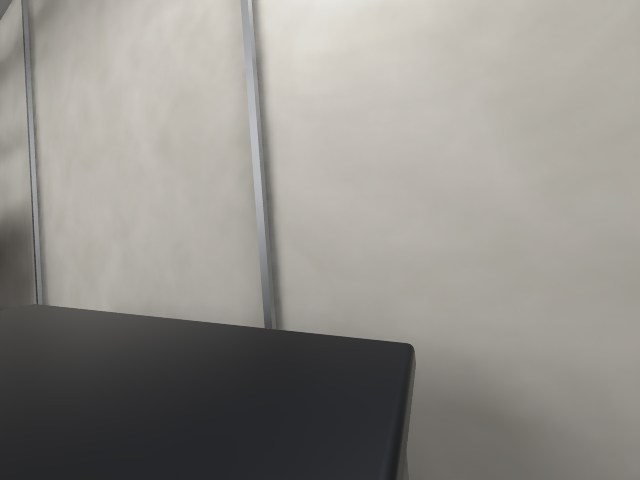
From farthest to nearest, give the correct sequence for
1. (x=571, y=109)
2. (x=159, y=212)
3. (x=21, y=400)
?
(x=159, y=212)
(x=571, y=109)
(x=21, y=400)

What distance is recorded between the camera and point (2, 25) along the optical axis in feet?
6.36

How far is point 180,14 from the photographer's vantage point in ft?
3.08

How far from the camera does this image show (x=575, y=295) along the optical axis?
444mm

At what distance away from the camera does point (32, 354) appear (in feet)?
1.41

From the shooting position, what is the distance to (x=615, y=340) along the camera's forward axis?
1.384 feet

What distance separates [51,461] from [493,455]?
29.07 inches

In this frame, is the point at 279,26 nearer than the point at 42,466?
No

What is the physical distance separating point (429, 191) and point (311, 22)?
2.022ft

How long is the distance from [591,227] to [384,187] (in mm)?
398

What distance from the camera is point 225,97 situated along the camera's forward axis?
2.746ft

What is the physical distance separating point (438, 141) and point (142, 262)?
128.5cm

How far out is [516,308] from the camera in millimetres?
483

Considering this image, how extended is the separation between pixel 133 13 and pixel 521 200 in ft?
5.72

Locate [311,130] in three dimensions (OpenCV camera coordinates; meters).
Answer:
(-0.025, -0.327, 0.687)

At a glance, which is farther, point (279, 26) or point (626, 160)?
point (279, 26)

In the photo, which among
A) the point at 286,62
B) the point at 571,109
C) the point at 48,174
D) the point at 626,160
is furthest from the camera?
the point at 48,174

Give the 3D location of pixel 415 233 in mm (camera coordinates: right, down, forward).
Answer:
(235, -16, 566)

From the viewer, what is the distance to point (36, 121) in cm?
163.5

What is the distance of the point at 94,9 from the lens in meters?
1.25

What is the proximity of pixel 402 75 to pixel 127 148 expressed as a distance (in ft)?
4.18

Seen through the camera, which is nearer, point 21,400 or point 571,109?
point 21,400

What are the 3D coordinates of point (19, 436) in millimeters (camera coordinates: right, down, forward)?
(-289, 189, 221)
